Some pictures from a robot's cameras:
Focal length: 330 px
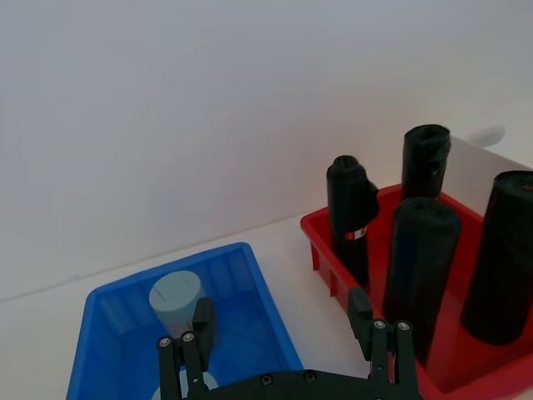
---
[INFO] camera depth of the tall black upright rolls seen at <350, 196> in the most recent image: 301 millimeters.
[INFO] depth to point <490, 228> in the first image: 252 millimeters.
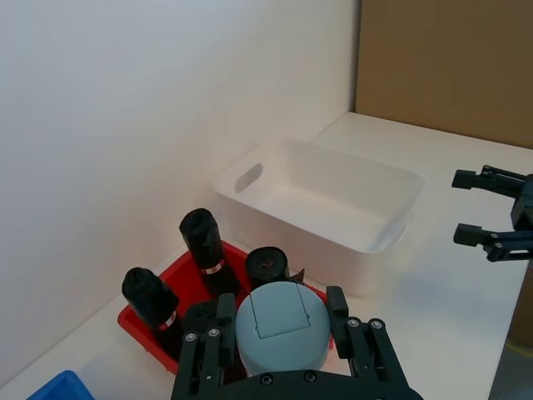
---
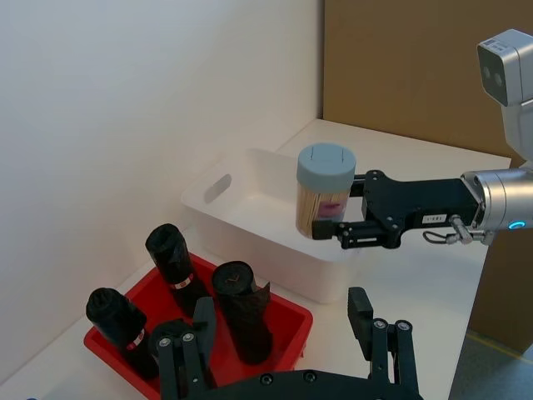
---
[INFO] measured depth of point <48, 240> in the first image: 419 millimeters.
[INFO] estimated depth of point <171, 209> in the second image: 567 millimeters.
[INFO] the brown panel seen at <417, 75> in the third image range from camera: 769 millimeters.
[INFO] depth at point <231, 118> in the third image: 673 millimeters.
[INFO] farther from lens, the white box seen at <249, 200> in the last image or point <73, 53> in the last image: The white box seen at <249, 200> in the last image.
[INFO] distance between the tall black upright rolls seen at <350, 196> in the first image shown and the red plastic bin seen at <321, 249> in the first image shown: 76 millimeters.
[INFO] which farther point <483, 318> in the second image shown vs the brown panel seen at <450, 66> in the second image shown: The brown panel seen at <450, 66> in the second image shown.
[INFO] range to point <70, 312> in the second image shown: 476 millimeters.
